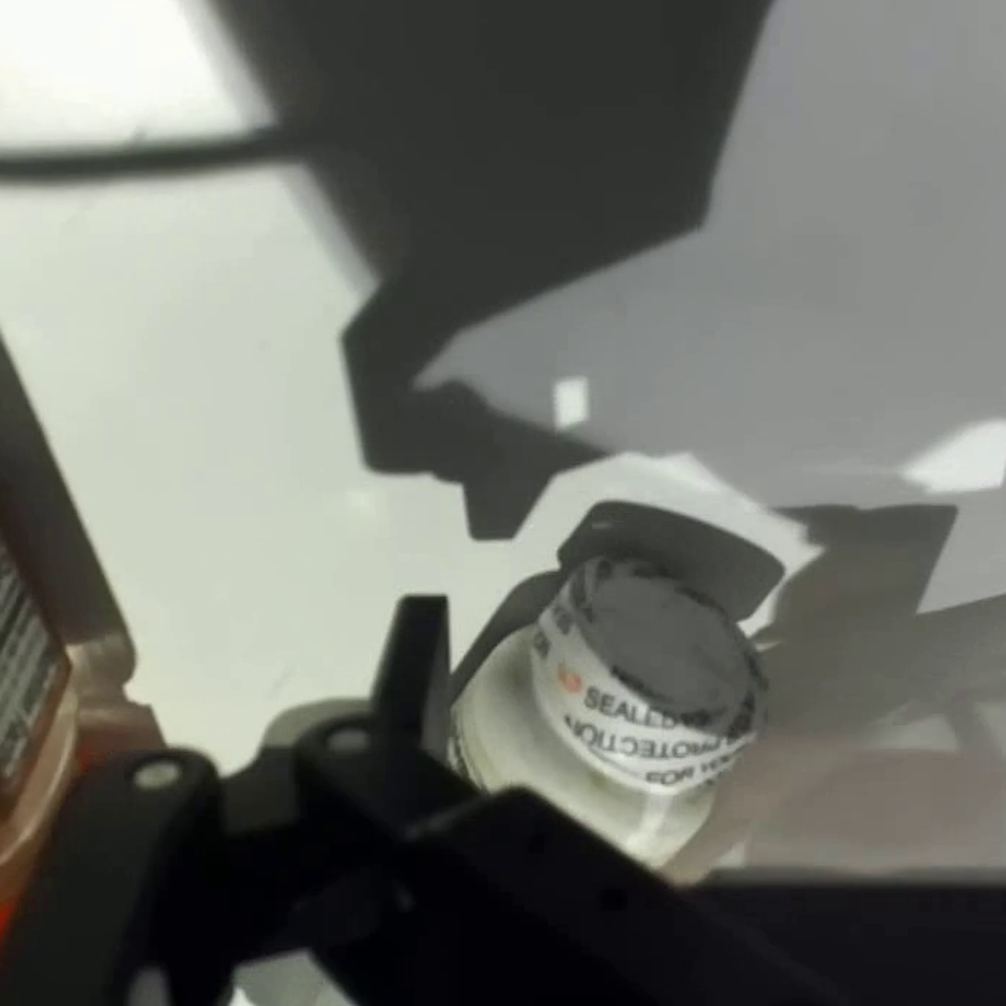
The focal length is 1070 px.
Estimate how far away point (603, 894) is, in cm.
8.5
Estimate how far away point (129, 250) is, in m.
0.15
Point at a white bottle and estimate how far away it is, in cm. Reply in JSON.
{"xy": [609, 704], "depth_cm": 15.7}
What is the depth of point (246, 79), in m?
0.14
